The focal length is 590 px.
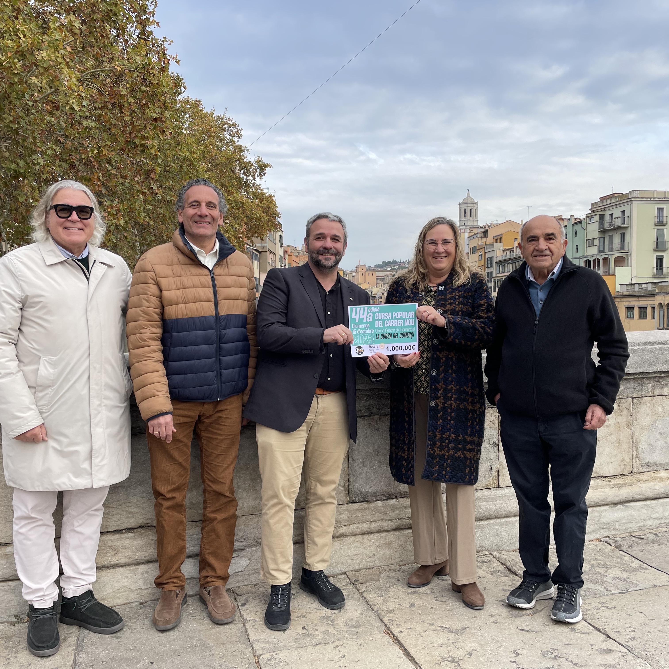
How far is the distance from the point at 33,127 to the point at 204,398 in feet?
28.5

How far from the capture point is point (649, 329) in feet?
204

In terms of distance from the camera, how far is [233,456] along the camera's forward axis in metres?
3.12

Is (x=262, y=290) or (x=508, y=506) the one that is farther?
(x=508, y=506)

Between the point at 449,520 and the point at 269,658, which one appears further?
the point at 449,520

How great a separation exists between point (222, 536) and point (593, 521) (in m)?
2.56

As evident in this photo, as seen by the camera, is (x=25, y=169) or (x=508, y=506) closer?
(x=508, y=506)

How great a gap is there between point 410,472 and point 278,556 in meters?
0.84

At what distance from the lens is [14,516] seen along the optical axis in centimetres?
279

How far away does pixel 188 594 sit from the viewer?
3.27 m

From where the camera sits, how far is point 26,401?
2.62 metres

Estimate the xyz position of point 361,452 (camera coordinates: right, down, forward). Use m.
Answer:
(0.17, 0.74, 3.66)

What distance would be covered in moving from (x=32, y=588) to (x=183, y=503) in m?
0.77

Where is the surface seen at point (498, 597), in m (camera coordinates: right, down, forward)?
(0.91, 1.46, 3.27)

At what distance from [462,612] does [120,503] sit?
1.94 m

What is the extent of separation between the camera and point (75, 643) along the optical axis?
2801 mm

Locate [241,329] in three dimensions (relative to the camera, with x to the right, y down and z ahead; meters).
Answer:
(-0.48, -0.03, 3.04)

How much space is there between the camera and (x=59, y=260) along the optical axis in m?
2.75

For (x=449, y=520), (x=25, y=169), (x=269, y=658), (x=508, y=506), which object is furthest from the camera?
(x=25, y=169)

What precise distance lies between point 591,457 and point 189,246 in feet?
7.54

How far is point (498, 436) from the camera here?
3.89 meters

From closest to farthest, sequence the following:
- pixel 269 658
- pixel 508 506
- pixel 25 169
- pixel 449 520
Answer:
pixel 269 658
pixel 449 520
pixel 508 506
pixel 25 169

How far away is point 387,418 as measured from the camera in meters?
3.69
